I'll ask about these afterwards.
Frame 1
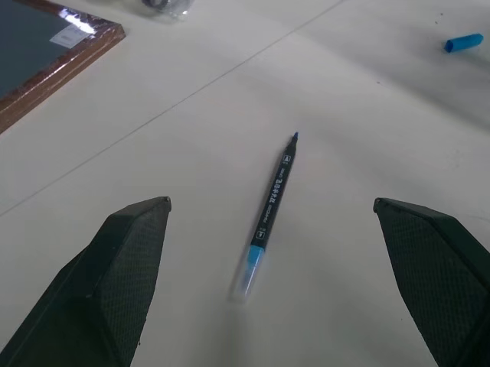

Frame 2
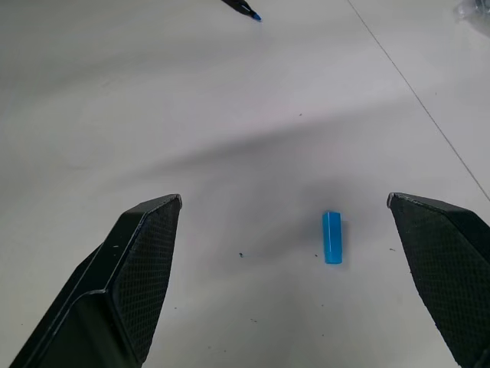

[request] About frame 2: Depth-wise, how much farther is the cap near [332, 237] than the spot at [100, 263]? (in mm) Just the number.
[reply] 131
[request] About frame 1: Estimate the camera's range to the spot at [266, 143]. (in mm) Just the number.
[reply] 244
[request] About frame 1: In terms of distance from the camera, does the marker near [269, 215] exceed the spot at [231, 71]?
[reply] No.
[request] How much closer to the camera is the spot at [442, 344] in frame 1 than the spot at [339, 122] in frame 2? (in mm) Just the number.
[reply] 183
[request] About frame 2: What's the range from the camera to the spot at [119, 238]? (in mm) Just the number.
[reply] 67
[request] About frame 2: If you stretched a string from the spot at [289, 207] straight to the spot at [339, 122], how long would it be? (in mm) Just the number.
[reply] 95
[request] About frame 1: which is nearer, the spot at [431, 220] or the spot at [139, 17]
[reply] spot at [431, 220]
